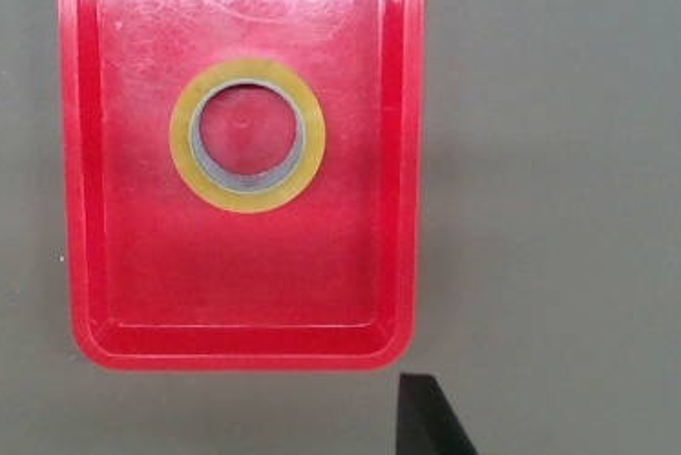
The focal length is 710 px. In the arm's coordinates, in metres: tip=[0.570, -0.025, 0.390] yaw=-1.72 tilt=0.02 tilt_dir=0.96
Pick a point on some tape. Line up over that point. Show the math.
Tape: pixel (247, 137)
Going straight down, the gripper lands at: (235, 156)
Error right in the picture ≈ 0.010 m
Error up in the picture ≈ 0.015 m
Picture right, in the arm's axes = (cos(yaw), sin(yaw)) = (cos(-1.72), sin(-1.72)) = (-0.149, -0.989)
Picture up, in the arm's axes = (-sin(yaw), cos(yaw)) = (0.989, -0.149)
Move = error right × picture right + error up × picture up = 0.010 × (-0.149, -0.989) + 0.015 × (0.989, -0.149) = (0.013, -0.012) m
New position = tip + move = (0.570, -0.025) + (0.013, -0.012) = (0.583, -0.037) m
Distance to move = √(0.013² + (-0.012)²) = 0.018 m
Already lined up (within 0.02 m)? 0.018 < 0.02, so yes
